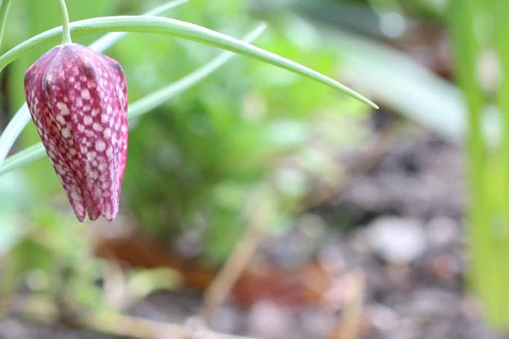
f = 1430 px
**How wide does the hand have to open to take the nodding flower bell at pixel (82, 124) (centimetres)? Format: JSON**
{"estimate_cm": 2.0}

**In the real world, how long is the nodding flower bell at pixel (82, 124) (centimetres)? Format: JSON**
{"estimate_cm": 3.9}

